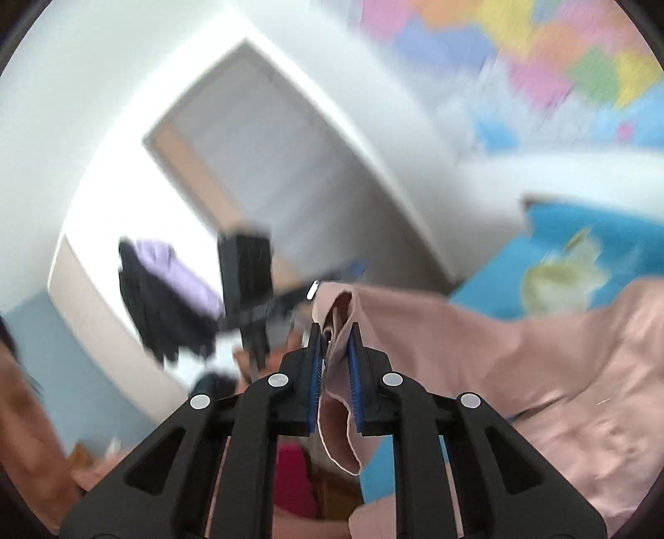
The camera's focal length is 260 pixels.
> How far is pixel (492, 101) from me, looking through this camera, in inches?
13.5 inches
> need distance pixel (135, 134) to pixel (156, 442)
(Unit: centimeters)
178.0 centimeters
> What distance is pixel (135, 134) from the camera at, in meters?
1.091 meters
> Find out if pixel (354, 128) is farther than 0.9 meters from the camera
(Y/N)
Y
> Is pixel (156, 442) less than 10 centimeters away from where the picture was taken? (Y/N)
Y
